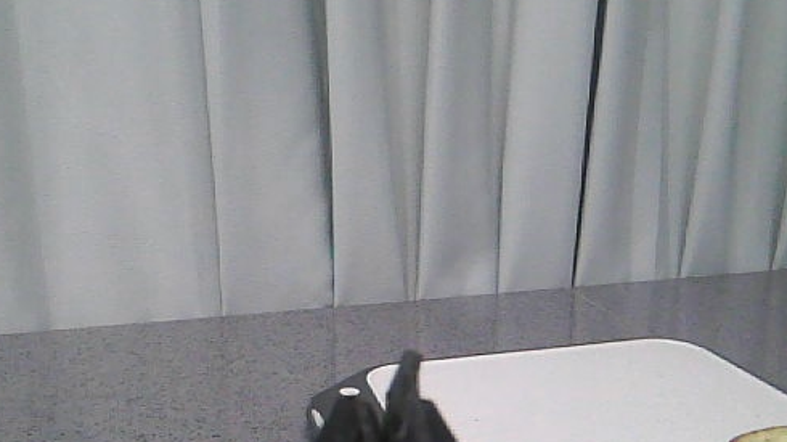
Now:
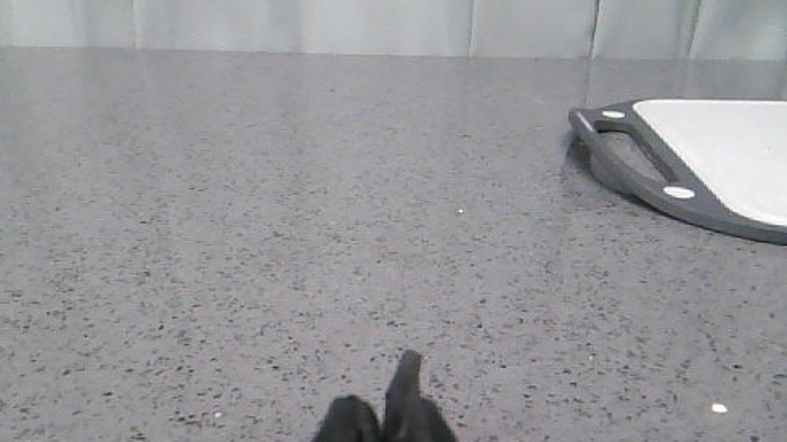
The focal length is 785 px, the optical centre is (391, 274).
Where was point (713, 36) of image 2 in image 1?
[434, 279]
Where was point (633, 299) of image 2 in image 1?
out of view
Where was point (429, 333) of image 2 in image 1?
out of view
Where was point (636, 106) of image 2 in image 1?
[370, 376]
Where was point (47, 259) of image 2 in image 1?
out of view
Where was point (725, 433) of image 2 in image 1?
out of view
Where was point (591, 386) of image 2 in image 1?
out of view
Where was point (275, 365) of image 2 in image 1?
out of view
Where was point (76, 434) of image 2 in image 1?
out of view
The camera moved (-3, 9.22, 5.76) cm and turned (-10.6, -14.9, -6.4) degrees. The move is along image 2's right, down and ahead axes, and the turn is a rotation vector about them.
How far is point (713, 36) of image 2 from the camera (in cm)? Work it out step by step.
Same point in image 1: (434, 279)
Lens distortion: small
With the camera's turn undone = (434, 279) rotated by (10.6, 14.9, 6.4) degrees = (657, 145)
Shift in y = 145 - 36 = 109 px
Pixels from centre = 145 - 274 = -129 px
Depth = (focal length * move down - pixels from centre * move ahead) / shift = (785 * 9.22 - (-129) * 5.76) / 109 = (7237.7 - (-743.04)) / 109 = 7980.74 / 109 = 73.2 cm
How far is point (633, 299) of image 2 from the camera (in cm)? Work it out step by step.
Same point in image 1: out of view, so can't triangulate
Depth by eye ~ 31.8 cm
